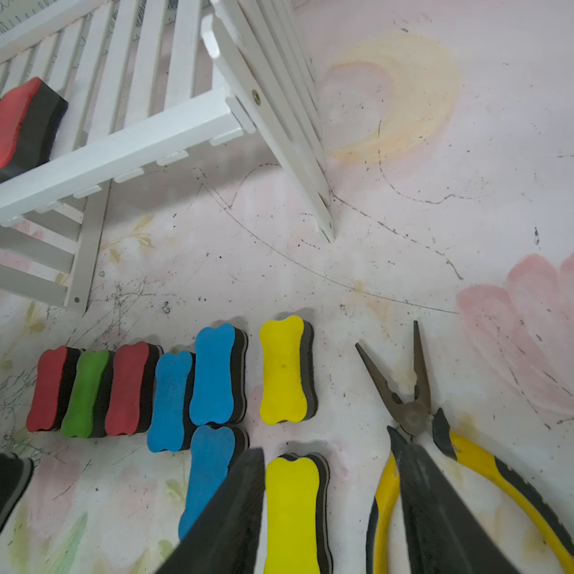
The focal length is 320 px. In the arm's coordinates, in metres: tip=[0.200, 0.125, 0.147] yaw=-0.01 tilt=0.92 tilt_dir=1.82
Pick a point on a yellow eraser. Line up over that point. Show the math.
Yellow eraser: at (297, 475)
Where the gripper would land: (396, 448)
Gap right in the image ≈ -0.062 m
Gap up in the image ≈ -0.016 m
Image right, in the arm's axes = (cos(yaw), sin(yaw)) = (cos(-0.01), sin(-0.01)) = (1.000, -0.010)
Image up, in the arm's axes = (-sin(yaw), cos(yaw)) = (0.010, 1.000)
Move = gap right × image right + gap up × image up = -0.062 × (1.000, -0.010) + (-0.016) × (0.010, 1.000) = (-0.062, -0.015) m
Goal = tip + move = (0.200, 0.125) + (-0.062, -0.015) = (0.138, 0.110) m
Length of the move = √((-0.062)² + (-0.015)²) = 0.064 m
Lined up to begin with (within 0.02 m)? 0.064 ≥ 0.02, so no
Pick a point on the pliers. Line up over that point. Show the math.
Pliers: at (412, 415)
Where the gripper would land: (396, 448)
Gap right in the image ≈ 0.013 m
Gap up in the image ≈ 0.018 m
Image right, in the arm's axes = (cos(yaw), sin(yaw)) = (cos(-0.01), sin(-0.01)) = (1.000, -0.010)
Image up, in the arm's axes = (-sin(yaw), cos(yaw)) = (0.010, 1.000)
Move = gap right × image right + gap up × image up = 0.013 × (1.000, -0.010) + 0.018 × (0.010, 1.000) = (0.013, 0.018) m
Goal = tip + move = (0.200, 0.125) + (0.013, 0.018) = (0.213, 0.143) m
Length of the move = √(0.013² + 0.018²) = 0.022 m
Lined up to begin with (within 0.02 m)? 0.022 ≥ 0.02, so no
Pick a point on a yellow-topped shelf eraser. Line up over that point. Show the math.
Yellow-topped shelf eraser: at (291, 399)
Where the gripper would land: (396, 448)
Gap right in the image ≈ -0.067 m
Gap up in the image ≈ 0.028 m
Image right, in the arm's axes = (cos(yaw), sin(yaw)) = (cos(-0.01), sin(-0.01)) = (1.000, -0.010)
Image up, in the arm's axes = (-sin(yaw), cos(yaw)) = (0.010, 1.000)
Move = gap right × image right + gap up × image up = -0.067 × (1.000, -0.010) + 0.028 × (0.010, 1.000) = (-0.067, 0.029) m
Goal = tip + move = (0.200, 0.125) + (-0.067, 0.029) = (0.133, 0.154) m
Length of the move = √((-0.067)² + 0.029²) = 0.073 m
Lined up to begin with (within 0.02 m)? 0.073 ≥ 0.02, so no
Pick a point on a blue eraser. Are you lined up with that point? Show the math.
Blue eraser: at (172, 427)
Where the gripper would land: (396, 448)
Gap right in the image ≈ -0.167 m
Gap up in the image ≈ 0.011 m
Image right, in the arm's axes = (cos(yaw), sin(yaw)) = (cos(-0.01), sin(-0.01)) = (1.000, -0.010)
Image up, in the arm's axes = (-sin(yaw), cos(yaw)) = (0.010, 1.000)
Move = gap right × image right + gap up × image up = -0.167 × (1.000, -0.010) + 0.011 × (0.010, 1.000) = (-0.167, 0.013) m
Goal = tip + move = (0.200, 0.125) + (-0.167, 0.013) = (0.033, 0.138) m
Length of the move = √((-0.167)² + 0.013²) = 0.168 m
Lined up (within 0.02 m)? 0.168 ≥ 0.02, so no
